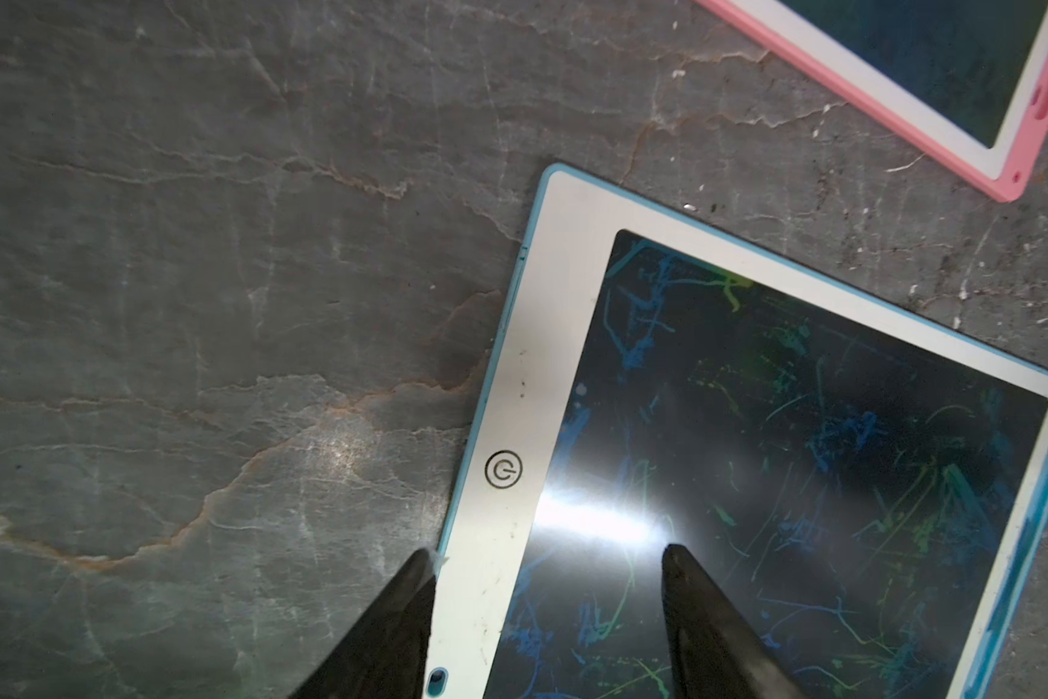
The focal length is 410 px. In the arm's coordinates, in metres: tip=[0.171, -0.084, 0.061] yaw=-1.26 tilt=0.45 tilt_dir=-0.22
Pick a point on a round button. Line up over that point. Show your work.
Round button: at (503, 467)
Where the gripper would land: (515, 493)
Gap right in the image ~ -0.004 m
Gap up in the image ~ 0.010 m
Image right, in the arm's axes = (cos(yaw), sin(yaw)) = (cos(-1.26), sin(-1.26)) = (0.306, -0.952)
Image up, in the arm's axes = (-sin(yaw), cos(yaw)) = (0.952, 0.306)
Move = gap right * image right + gap up * image up = -0.004 * (0.306, -0.952) + 0.010 * (0.952, 0.306) = (0.008, 0.007) m
Target = tip + move = (0.171, -0.084) + (0.008, 0.007) = (0.179, -0.077) m
Distance to move = sqrt(0.008**2 + 0.007**2) = 0.011 m
Lined up before moving (within 0.02 m)? 0.011 < 0.02, so yes
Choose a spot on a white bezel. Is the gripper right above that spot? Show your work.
White bezel: at (584, 213)
Where the gripper would land: (515, 493)
Gap right in the image ~ 0.024 m
Gap up in the image ~ 0.090 m
Image right, in the arm's axes = (cos(yaw), sin(yaw)) = (cos(-1.26), sin(-1.26)) = (0.306, -0.952)
Image up, in the arm's axes = (-sin(yaw), cos(yaw)) = (0.952, 0.306)
Move = gap right * image right + gap up * image up = 0.024 * (0.306, -0.952) + 0.090 * (0.952, 0.306) = (0.093, 0.005) m
Target = tip + move = (0.171, -0.084) + (0.093, 0.005) = (0.264, -0.079) m
Distance to move = sqrt(0.093**2 + 0.005**2) = 0.093 m
Lined up (within 0.02 m)? 0.093 >= 0.02, so no
